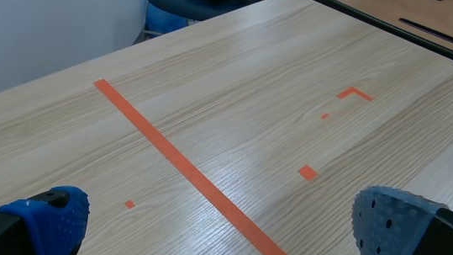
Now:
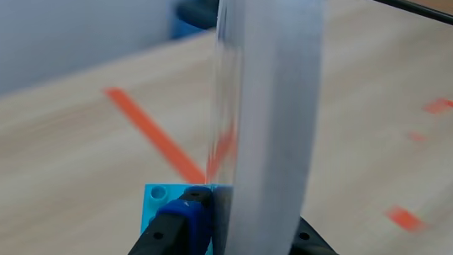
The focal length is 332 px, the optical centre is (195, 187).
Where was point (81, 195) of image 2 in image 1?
[86, 163]
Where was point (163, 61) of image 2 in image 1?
[140, 58]
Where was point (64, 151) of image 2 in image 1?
[69, 132]
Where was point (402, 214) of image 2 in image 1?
[306, 168]
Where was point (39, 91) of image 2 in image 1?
[42, 85]
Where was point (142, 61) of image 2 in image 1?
[123, 58]
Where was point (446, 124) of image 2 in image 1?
[349, 105]
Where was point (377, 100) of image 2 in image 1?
[303, 88]
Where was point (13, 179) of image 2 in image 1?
[34, 153]
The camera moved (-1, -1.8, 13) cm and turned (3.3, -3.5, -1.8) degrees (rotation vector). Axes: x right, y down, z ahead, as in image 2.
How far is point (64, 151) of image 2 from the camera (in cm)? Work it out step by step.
Same point in image 1: (69, 132)
Lens distortion: small
With the camera's turn undone = (69, 132) rotated by (-3.3, 3.5, 1.8) degrees = (94, 149)
Disparity in x = 94 - 64 = 30 px
Pixels from centre = 94 - 195 = -101 px
Depth = (focal length × move right - pixels from centre × move ahead) / disparity = (332 × (-1) - (-101) × 13) / 30 = (-332 - (-1313)) / 30 = 981 / 30 = 32.7 cm
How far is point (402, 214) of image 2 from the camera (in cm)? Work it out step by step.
Same point in image 1: (306, 168)
Lens distortion: small
With the camera's turn undone = (306, 168) rotated by (-3.3, 3.5, 1.8) degrees = (329, 191)
Disparity in x = 329 - 402 = -73 px
Pixels from centre = 329 - 195 = 134 px
Depth = (focal length × move right - pixels from centre × move ahead) / disparity = (332 × (-1) - 134 × 13) / (-73) = (-332 - 1742) / (-73) = -2074 / (-73) = 28.4 cm
